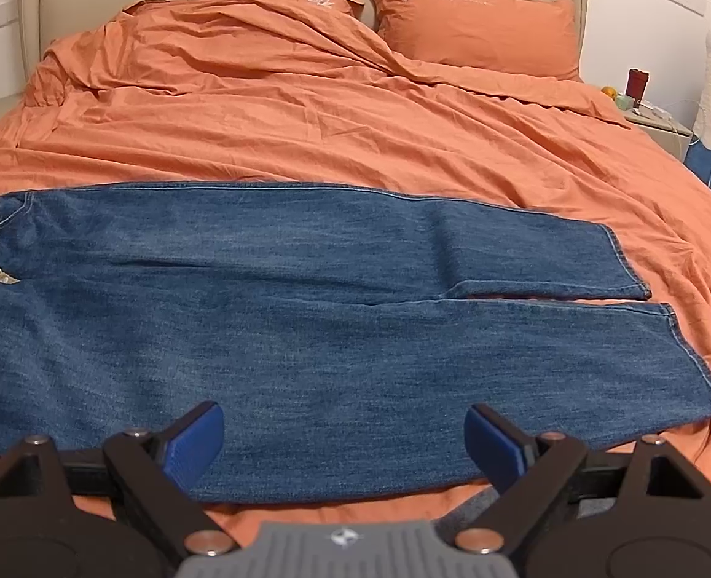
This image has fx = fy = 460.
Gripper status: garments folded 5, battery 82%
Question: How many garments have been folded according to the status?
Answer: 5 garments

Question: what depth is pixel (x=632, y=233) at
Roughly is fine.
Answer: 57 centimeters

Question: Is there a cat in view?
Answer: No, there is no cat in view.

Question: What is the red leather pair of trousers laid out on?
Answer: The trousers are blue denim, not red leather, and they are laid out on a bed.

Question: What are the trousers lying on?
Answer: A bed with orange bedding

